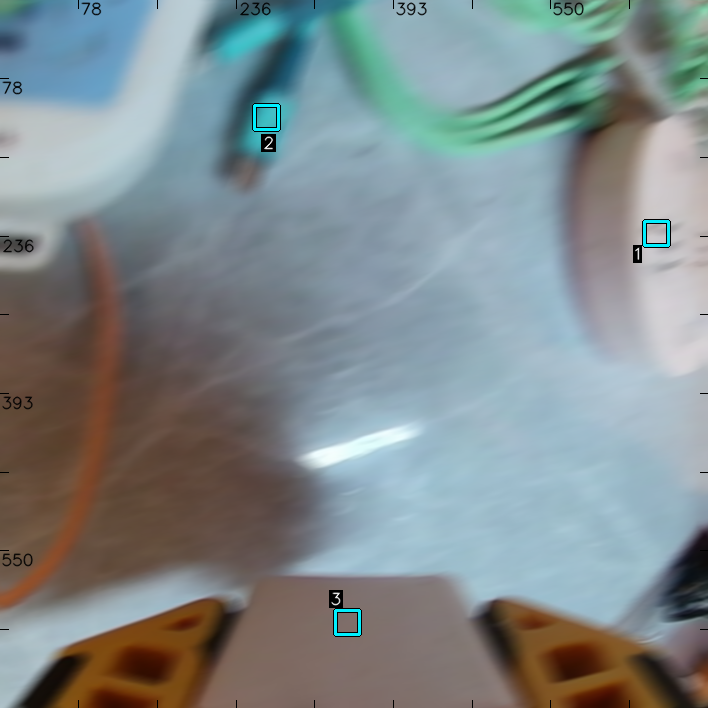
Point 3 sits 2.0 cm from the gripper's fingertips.
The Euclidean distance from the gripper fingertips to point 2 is 9.8 cm.
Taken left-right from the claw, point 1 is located 9.4 cm right.
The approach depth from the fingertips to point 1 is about 7.2 cm.
